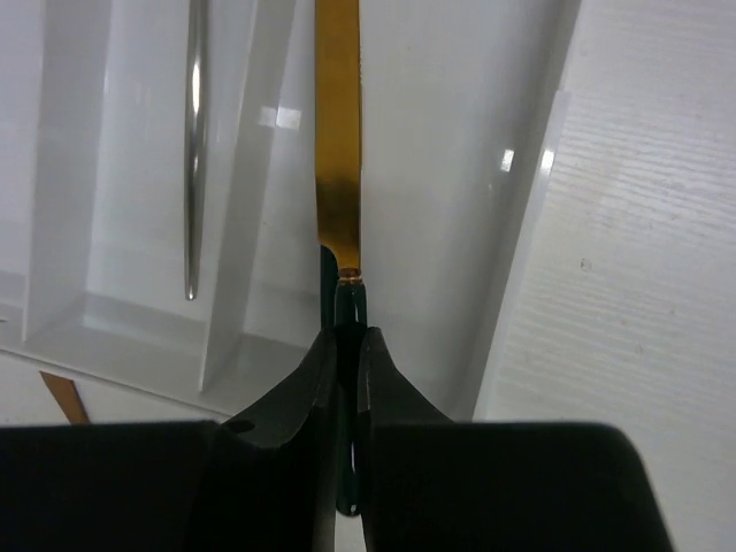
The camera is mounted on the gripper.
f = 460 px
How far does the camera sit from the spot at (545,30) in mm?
163
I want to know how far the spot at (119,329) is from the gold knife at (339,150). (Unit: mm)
135
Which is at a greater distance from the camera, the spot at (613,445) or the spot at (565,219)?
spot at (565,219)
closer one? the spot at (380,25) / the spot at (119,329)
spot at (380,25)
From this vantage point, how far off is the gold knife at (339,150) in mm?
174
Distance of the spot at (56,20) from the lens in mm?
182
